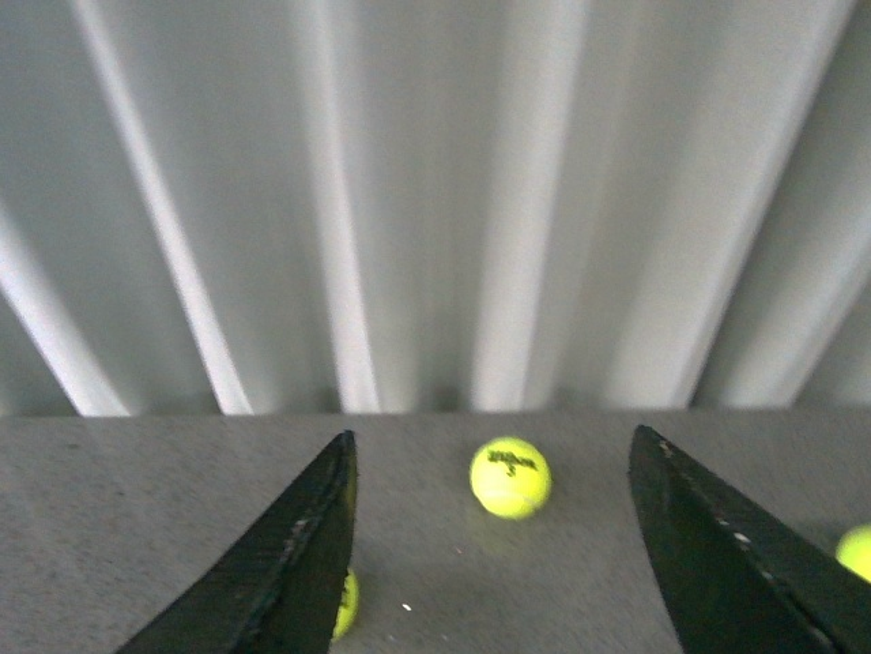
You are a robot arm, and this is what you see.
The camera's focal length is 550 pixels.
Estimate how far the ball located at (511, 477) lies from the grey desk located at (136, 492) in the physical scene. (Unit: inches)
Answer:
14 inches
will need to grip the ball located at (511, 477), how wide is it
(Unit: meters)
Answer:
0.07 meters
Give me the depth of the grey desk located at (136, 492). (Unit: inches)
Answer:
20 inches
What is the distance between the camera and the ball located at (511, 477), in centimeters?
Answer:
46 centimeters
